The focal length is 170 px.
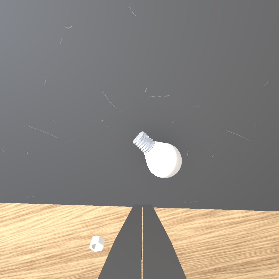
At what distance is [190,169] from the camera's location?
0.21 m

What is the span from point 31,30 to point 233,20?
0.18 metres

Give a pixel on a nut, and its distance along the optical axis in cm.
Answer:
[98, 241], 24.9 cm

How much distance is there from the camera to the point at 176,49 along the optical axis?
159mm

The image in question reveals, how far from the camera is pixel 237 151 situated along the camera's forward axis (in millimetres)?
197

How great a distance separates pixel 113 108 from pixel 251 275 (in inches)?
13.85

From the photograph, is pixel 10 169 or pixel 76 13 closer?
pixel 76 13

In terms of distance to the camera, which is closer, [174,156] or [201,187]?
[174,156]

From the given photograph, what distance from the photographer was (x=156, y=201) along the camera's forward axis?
228 millimetres

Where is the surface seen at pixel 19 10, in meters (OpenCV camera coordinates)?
(-0.107, -0.114, 0.151)

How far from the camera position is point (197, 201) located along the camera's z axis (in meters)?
0.23

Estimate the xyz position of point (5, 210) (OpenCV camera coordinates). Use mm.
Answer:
(-191, 101, 243)

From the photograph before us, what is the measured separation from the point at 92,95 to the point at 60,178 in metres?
0.12

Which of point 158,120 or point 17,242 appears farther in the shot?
point 17,242

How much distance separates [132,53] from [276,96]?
0.492 feet

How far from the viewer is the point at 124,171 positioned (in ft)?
0.69

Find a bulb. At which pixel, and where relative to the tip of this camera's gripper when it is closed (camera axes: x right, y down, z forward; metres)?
(159,156), offset (0.017, -0.041, 0.030)

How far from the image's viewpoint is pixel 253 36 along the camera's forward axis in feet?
0.50

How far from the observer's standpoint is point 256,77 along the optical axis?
6.53 inches
